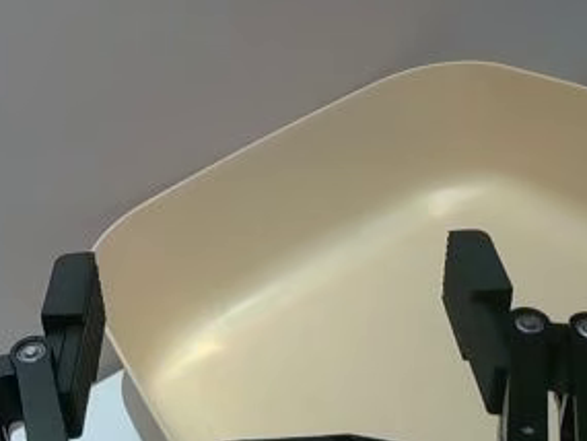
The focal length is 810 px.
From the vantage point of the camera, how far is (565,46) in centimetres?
52.0

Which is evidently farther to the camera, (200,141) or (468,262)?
(200,141)

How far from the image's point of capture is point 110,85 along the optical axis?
1.235ft

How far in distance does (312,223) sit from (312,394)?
0.104 meters

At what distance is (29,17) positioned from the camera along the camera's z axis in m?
0.344

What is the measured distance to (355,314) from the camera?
418 millimetres

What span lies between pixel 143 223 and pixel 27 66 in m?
0.096

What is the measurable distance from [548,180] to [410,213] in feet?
0.254

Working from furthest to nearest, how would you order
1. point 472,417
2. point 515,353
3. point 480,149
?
point 480,149 > point 472,417 > point 515,353

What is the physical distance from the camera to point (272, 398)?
38.5 cm

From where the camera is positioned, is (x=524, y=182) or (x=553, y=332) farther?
(x=524, y=182)

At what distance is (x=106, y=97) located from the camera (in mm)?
377

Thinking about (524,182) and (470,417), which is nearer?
(470,417)

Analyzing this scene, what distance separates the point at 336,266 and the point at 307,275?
0.016 meters

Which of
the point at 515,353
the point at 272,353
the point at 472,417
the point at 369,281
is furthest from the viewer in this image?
the point at 369,281

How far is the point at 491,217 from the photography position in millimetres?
457

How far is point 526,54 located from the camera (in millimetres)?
505

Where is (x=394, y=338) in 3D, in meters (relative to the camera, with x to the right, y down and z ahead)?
(0.047, 0.054, 0.398)

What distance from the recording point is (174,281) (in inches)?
16.42

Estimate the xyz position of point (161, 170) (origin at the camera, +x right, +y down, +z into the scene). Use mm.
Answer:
(-67, -26, 407)

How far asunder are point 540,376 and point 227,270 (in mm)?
287

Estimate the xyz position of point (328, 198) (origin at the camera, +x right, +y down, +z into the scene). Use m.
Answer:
(0.019, -0.013, 0.453)

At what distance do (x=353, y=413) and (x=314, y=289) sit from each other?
8.9 centimetres
